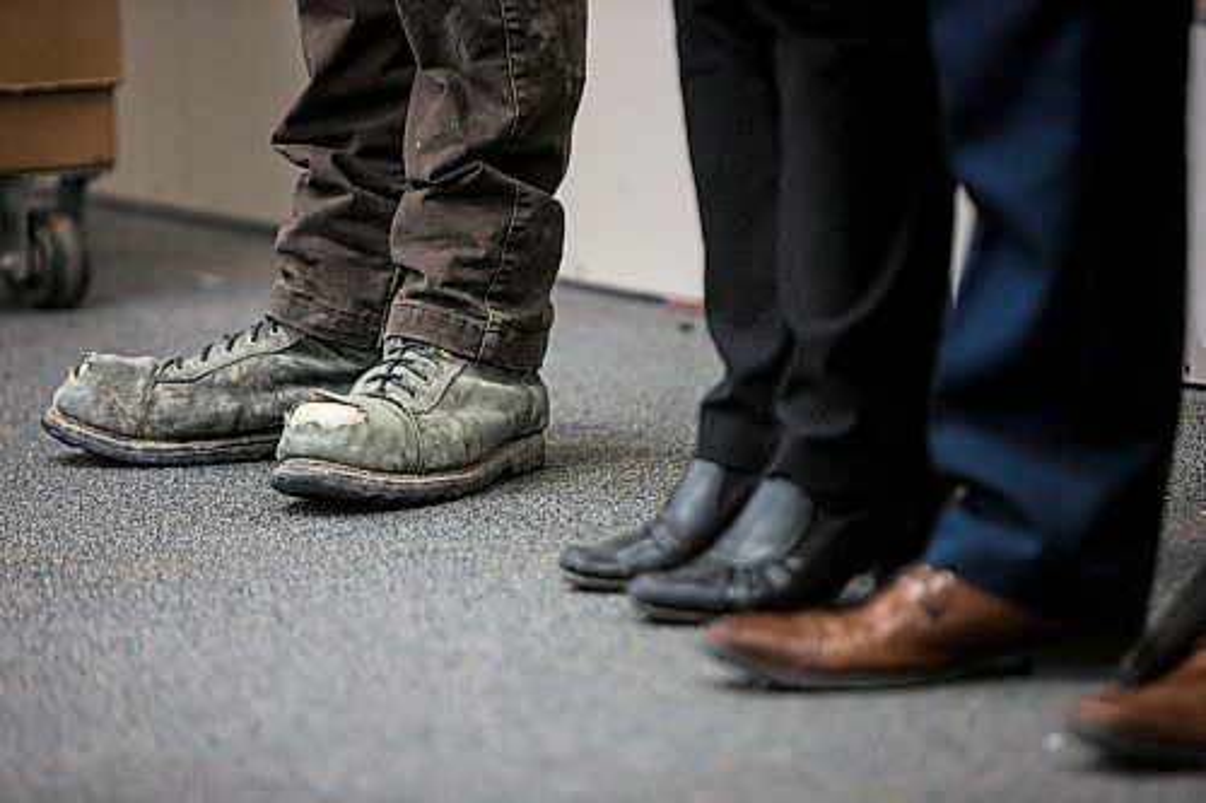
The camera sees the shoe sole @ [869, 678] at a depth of 7.4 feet.
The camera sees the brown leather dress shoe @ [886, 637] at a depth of 7.4 feet.
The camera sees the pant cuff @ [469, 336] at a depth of 9.4 feet.
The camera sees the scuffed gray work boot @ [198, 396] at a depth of 9.8 feet.
